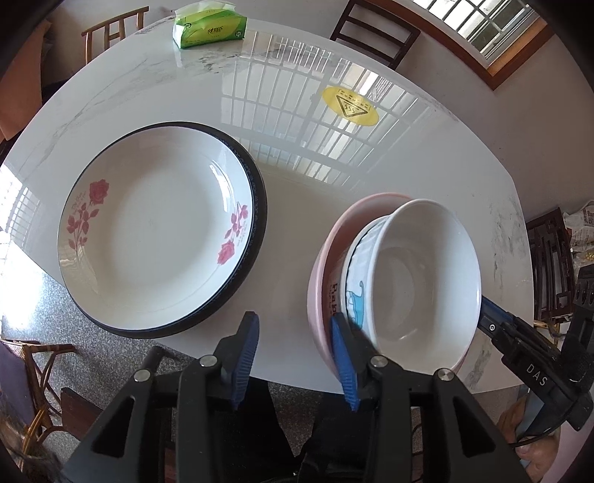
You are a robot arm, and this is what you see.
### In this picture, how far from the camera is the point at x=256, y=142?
22 cm from the camera.

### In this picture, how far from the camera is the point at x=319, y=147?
24 cm from the camera.

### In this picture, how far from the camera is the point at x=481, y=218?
32 cm from the camera.

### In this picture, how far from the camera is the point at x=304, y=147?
24 cm from the camera.

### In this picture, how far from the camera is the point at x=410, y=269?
17 cm from the camera.

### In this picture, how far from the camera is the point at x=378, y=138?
28 cm from the camera.

